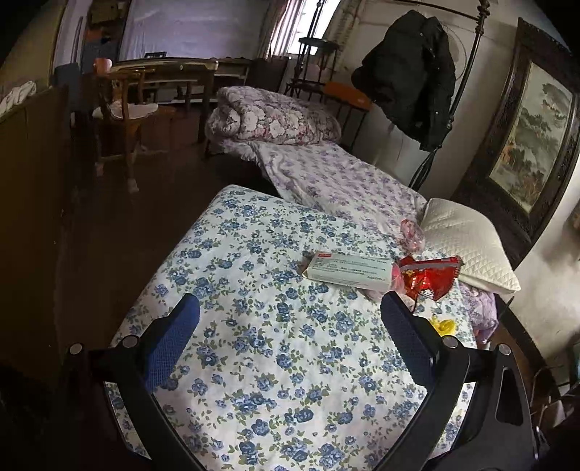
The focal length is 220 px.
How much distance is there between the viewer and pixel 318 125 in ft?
4.323

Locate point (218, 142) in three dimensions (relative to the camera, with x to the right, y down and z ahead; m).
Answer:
(-0.435, -0.534, 1.212)

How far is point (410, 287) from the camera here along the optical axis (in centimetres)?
28.9

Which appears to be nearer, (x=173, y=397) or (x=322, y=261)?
(x=173, y=397)

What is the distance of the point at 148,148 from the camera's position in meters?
1.371

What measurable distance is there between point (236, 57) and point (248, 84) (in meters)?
0.501

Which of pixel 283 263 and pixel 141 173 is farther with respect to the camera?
pixel 141 173

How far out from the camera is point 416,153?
50.88 inches

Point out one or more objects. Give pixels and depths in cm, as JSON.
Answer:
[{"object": "blue-flowered bedspread", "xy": [254, 355], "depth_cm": 19.1}, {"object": "white carton", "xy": [348, 271], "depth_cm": 25.4}, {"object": "rolled floral quilt", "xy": [272, 118], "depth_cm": 110.3}, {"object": "red snack wrapper", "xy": [431, 277], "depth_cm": 30.3}, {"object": "pink wrapper", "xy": [411, 232], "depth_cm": 38.9}, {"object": "white pillow", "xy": [468, 246], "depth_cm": 52.8}]

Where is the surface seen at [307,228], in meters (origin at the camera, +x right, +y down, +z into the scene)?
(0.027, -0.006, 0.359)

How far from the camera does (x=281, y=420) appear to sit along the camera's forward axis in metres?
0.146

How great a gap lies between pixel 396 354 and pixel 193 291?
249 mm

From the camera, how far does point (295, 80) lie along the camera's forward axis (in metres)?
1.659

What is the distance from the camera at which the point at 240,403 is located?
15.1 cm

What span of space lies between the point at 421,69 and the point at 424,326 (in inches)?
47.52

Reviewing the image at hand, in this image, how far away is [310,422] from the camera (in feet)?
0.484

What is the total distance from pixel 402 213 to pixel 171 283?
3.305 feet

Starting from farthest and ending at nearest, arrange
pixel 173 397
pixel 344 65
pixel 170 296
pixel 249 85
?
pixel 249 85
pixel 344 65
pixel 170 296
pixel 173 397
